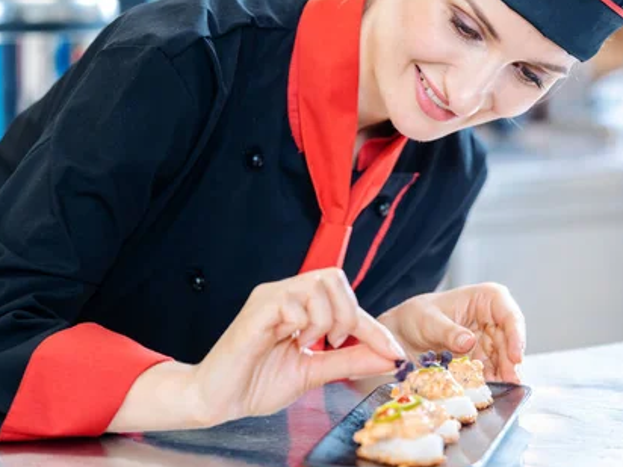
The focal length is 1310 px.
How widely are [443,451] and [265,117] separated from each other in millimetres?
517

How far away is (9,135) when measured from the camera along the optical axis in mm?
1541

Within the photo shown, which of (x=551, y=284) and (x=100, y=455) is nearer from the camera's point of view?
(x=100, y=455)

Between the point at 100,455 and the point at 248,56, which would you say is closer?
the point at 100,455

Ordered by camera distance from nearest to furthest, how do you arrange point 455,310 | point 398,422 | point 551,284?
point 398,422 < point 455,310 < point 551,284

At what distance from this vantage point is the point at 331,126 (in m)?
1.45

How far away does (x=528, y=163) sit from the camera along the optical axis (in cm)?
326

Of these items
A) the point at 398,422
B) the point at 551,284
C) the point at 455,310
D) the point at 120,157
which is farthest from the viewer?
the point at 551,284

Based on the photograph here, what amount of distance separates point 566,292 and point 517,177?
1.31 feet

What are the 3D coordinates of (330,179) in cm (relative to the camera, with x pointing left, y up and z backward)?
(-2, 6, -146)

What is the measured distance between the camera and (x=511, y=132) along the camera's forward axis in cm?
369

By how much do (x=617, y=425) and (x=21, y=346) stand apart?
0.55 meters

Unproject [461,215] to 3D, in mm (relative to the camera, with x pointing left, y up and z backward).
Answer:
(-200, 24, -1738)

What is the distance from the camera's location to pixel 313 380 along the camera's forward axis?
1.17 meters

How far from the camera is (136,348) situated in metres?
1.21

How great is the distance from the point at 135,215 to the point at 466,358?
36cm

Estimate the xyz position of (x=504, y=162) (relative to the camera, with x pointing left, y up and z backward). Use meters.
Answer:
(-0.49, 0.18, -3.31)

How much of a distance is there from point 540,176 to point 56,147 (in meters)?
2.07

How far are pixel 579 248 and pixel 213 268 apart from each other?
203 cm

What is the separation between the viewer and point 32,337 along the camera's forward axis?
1.21 m

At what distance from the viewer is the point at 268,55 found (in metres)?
1.48

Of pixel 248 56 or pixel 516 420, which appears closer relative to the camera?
pixel 516 420

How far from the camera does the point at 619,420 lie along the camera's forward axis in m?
1.22
